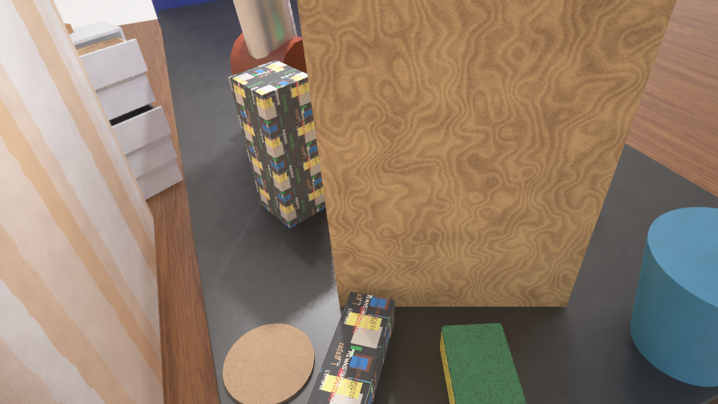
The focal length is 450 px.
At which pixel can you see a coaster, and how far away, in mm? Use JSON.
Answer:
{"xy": [268, 365], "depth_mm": 445}

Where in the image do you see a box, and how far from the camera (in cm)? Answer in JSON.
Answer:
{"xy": [280, 139], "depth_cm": 52.8}

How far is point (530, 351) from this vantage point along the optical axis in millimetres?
443

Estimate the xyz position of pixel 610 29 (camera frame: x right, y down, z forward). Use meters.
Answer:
(0.167, -0.115, 0.300)

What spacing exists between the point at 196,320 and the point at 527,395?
132.1cm

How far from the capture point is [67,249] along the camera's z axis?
0.94 metres

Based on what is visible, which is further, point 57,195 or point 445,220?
point 57,195

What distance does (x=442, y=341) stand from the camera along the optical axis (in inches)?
16.82

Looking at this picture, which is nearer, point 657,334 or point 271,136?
point 657,334

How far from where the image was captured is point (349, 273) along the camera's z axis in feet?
1.53

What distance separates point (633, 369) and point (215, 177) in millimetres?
596

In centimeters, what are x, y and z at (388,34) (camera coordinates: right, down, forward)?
(2.0, -11.5, 31.0)

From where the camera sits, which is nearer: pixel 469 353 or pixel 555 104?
pixel 555 104

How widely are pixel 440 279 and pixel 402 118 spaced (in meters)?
0.19

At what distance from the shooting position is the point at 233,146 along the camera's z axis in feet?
2.57

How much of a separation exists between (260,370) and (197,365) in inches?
42.19

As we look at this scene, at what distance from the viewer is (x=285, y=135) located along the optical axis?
1.738 feet

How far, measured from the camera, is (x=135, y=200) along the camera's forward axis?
1.69 meters

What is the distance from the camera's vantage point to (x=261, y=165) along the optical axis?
578mm
